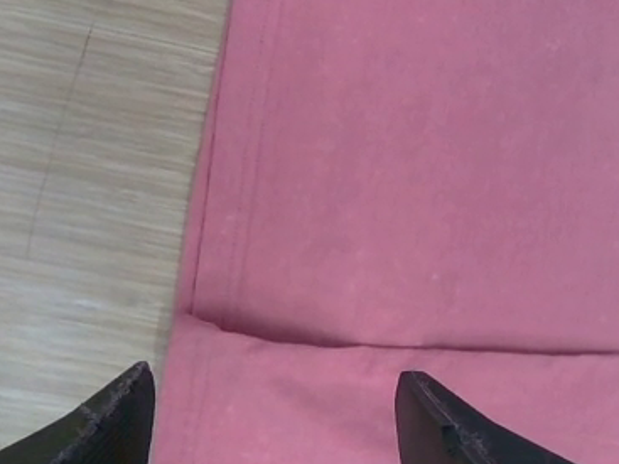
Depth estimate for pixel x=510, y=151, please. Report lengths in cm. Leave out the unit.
30.6

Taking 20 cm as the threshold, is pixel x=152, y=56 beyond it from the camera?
yes

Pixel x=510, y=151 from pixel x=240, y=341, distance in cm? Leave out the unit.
14.9

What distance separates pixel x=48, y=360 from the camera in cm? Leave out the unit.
29.1

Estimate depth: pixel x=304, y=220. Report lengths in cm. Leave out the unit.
29.9

